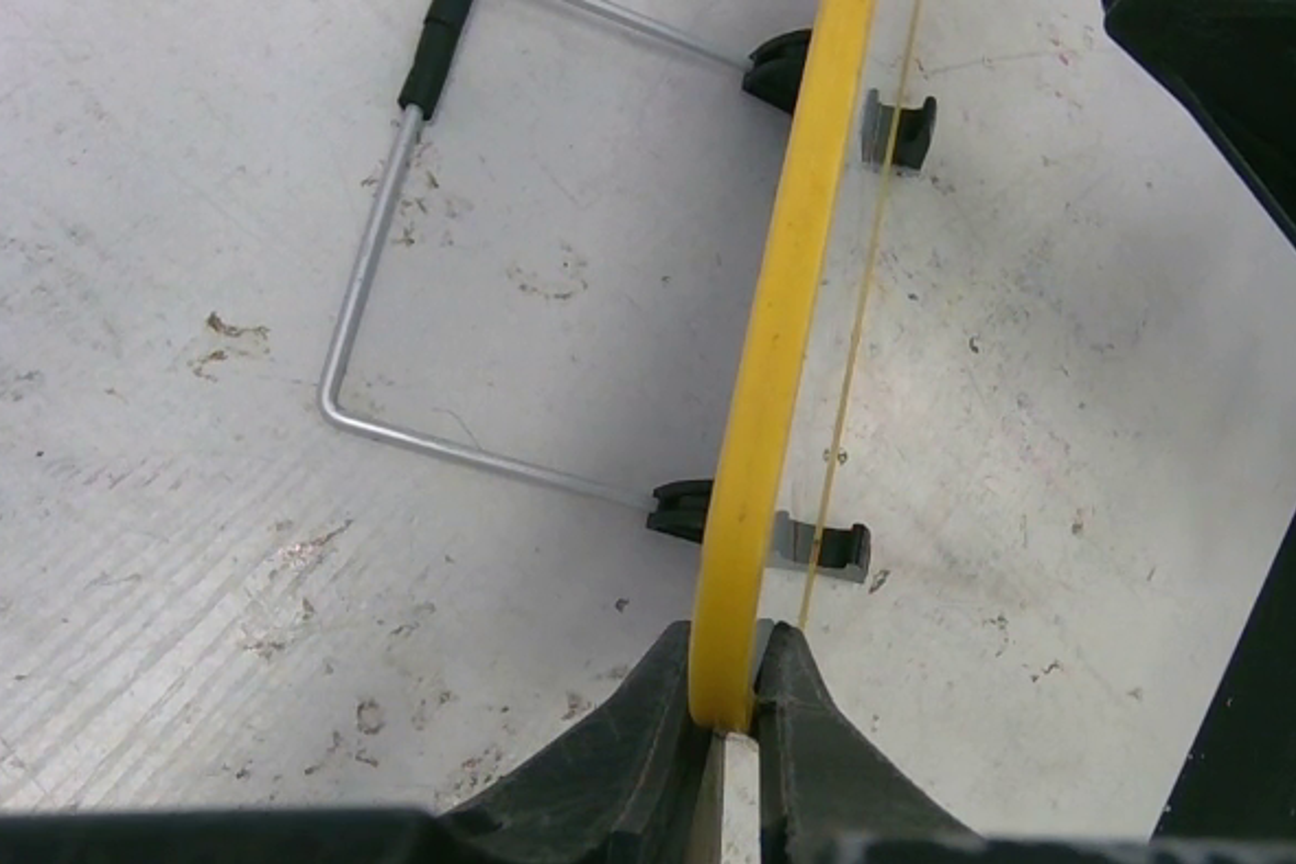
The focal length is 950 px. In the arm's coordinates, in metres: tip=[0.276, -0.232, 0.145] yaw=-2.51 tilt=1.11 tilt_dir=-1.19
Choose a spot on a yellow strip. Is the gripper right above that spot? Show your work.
Yellow strip: pixel (737, 527)
Spot straight below the gripper: (537, 667)
Error right in the image ~ -0.025 m, ignoring height (the point only appears right of the landing spot because of the viewpoint)
Error up in the image ~ 0.007 m
Image right, in the arm's axes = (cos(yaw), sin(yaw)) = (cos(-2.51), sin(-2.51)) = (-0.807, -0.590)
Image up, in the arm's axes = (-sin(yaw), cos(yaw)) = (0.590, -0.807)
Move = error right * image right + error up * image up = -0.025 * (-0.807, -0.590) + 0.007 * (0.590, -0.807) = (0.024, 0.009) m
New position = tip + move = (0.276, -0.232) + (0.024, 0.009) = (0.300, -0.223) m
Length of the move = sqrt(0.024**2 + 0.009**2) = 0.026 m
Lined up (within 0.02 m)? 0.026 >= 0.02, so no
